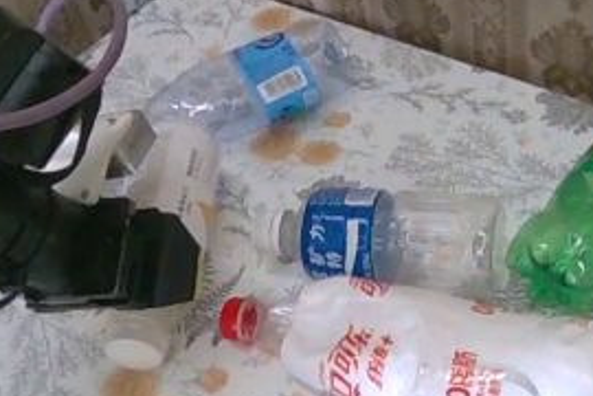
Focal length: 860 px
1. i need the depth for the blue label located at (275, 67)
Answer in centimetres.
69.1 centimetres
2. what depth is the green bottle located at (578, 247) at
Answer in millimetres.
489 millimetres
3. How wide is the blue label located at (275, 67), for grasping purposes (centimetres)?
4.6 centimetres
